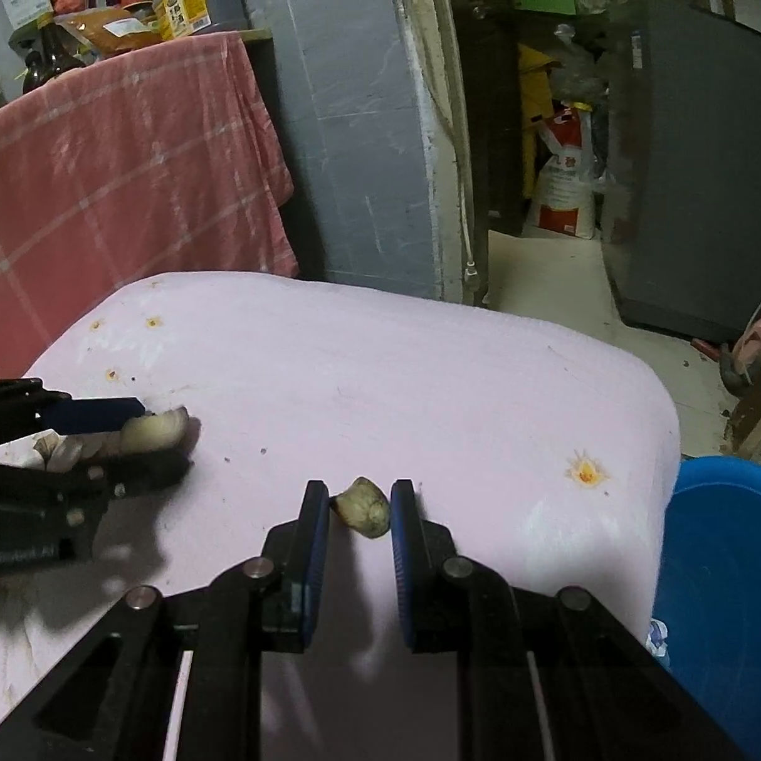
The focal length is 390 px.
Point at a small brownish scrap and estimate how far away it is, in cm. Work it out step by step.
Location: (361, 506)
Opposite edges: (347, 487), (384, 535)
Span in the image = sqrt((384 - 347)**2 + (535 - 487)**2) = 61 px
Actual span ~ 2.0 cm
Distance = focal length * actual span / span in the image = 390 * 2.0 / 61 = 12.8 cm
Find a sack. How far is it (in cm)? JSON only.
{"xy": [563, 187], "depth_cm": 105.4}
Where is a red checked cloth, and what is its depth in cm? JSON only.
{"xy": [111, 175], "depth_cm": 29.0}
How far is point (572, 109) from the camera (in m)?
0.88
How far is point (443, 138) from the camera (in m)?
0.43
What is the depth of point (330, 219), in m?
0.61
